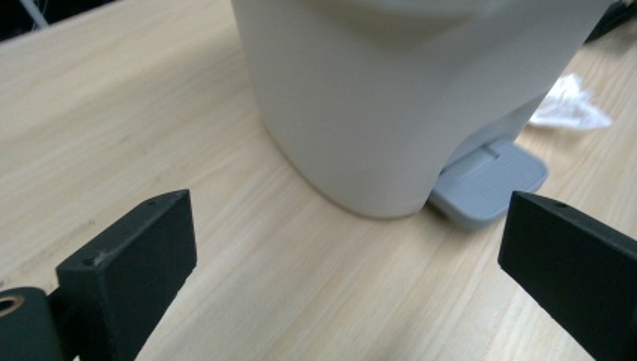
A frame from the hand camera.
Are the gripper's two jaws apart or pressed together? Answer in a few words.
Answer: They are apart.
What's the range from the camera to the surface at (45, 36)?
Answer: about 0.371m
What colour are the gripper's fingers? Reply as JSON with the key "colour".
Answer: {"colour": "black"}
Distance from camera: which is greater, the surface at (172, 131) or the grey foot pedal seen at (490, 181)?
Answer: the surface at (172, 131)
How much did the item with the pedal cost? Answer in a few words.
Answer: Can't tell from the photo.
